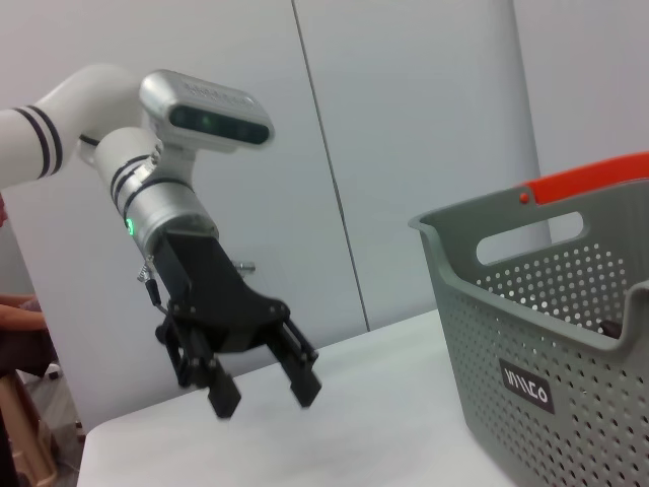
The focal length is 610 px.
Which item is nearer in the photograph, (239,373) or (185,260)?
(185,260)

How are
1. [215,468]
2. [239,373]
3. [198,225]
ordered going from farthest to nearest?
[239,373] > [215,468] > [198,225]

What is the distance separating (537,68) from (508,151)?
0.122 m

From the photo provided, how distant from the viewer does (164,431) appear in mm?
681

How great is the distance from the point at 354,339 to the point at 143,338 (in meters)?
0.274

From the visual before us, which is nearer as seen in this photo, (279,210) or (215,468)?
(215,468)

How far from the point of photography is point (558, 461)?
1.237 ft

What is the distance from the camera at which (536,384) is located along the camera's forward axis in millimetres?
374

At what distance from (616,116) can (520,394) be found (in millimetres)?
436

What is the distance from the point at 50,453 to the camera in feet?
7.134

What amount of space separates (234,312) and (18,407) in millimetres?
1933

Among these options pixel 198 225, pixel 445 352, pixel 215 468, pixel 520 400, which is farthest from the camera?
pixel 445 352

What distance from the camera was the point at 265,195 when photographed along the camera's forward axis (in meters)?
0.803

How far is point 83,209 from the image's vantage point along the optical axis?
0.744 metres

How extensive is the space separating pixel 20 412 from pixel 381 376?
1.757 meters

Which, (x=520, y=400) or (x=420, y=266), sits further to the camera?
(x=420, y=266)

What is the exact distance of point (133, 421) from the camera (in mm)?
731

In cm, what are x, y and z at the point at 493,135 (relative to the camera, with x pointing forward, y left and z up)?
(87.2, -23.0, 15.6)

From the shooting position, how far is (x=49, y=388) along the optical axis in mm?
2996

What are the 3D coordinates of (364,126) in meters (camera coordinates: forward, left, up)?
(0.822, -0.046, 0.160)

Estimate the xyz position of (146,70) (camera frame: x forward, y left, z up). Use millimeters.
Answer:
(737, 219, 209)

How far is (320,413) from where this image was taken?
2.097 ft

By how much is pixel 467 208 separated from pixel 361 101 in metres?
0.318
